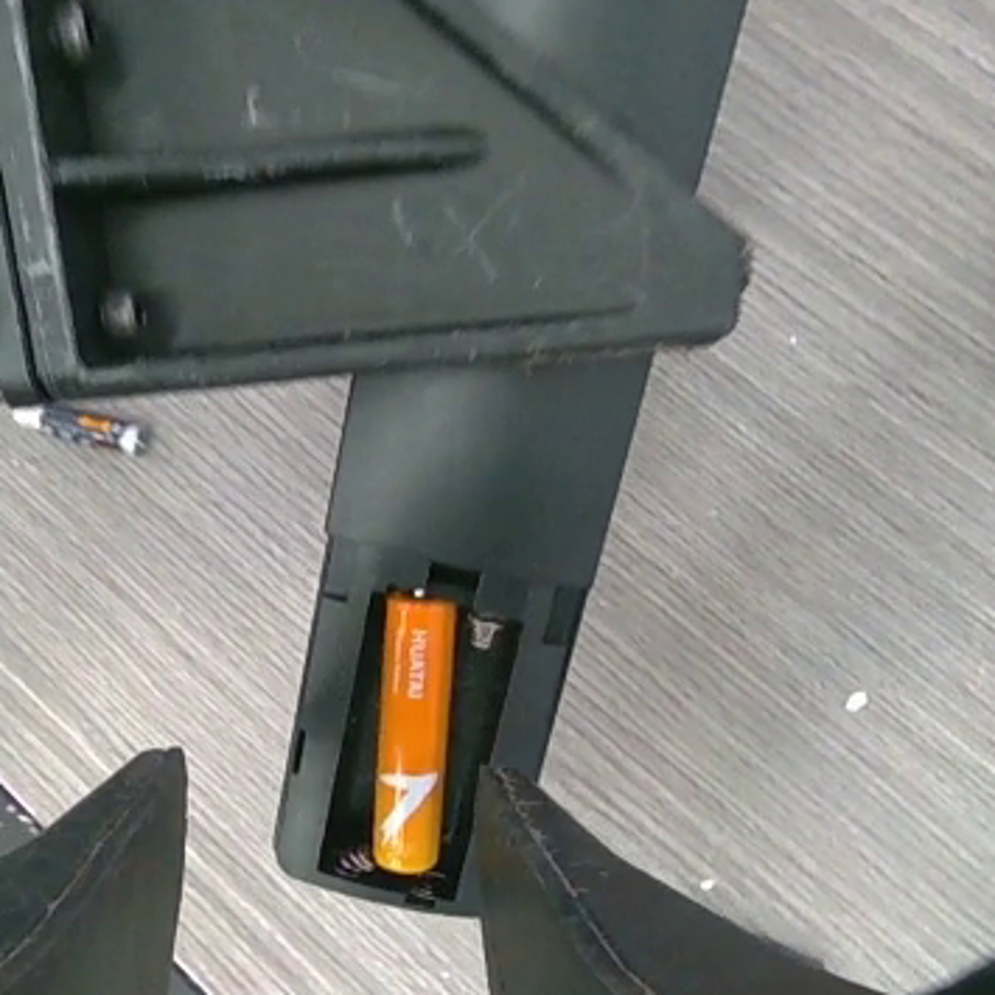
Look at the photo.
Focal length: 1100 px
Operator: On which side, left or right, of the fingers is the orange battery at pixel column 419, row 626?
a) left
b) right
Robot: b) right
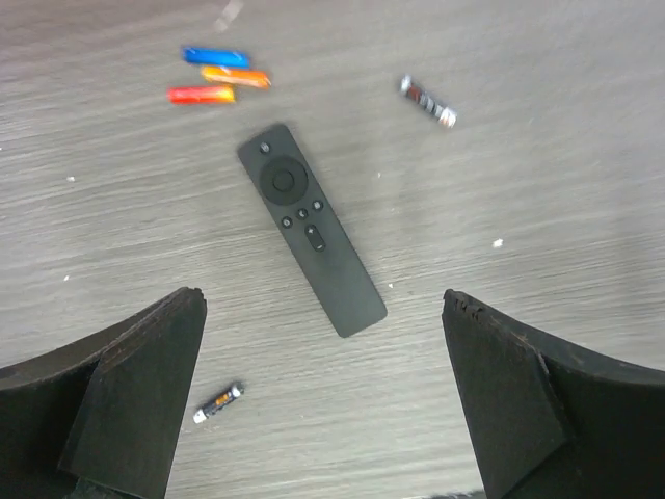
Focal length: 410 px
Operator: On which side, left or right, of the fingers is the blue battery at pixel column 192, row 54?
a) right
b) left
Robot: b) left
